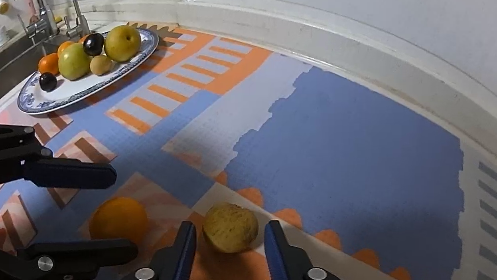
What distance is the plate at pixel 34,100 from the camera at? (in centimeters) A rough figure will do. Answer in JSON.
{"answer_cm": 23}
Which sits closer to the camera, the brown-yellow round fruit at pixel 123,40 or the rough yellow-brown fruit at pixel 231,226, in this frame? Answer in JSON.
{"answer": "rough yellow-brown fruit"}
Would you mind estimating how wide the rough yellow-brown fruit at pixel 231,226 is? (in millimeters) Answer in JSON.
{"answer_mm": 27}
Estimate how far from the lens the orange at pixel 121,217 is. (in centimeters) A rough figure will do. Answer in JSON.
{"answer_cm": 12}
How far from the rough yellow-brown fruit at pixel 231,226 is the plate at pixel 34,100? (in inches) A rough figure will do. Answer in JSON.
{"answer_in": 12}
